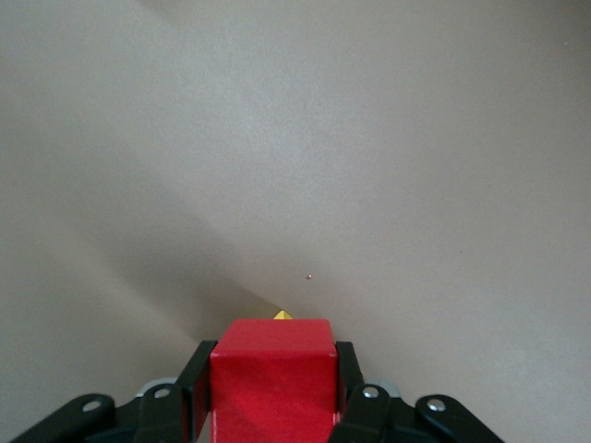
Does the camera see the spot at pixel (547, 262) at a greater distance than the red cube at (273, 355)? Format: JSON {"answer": true}
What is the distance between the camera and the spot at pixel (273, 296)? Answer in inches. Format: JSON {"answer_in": 10}
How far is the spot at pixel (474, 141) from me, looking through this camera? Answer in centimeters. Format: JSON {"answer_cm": 26}
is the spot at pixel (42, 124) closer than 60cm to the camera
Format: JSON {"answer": true}
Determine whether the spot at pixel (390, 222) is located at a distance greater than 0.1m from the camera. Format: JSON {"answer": true}
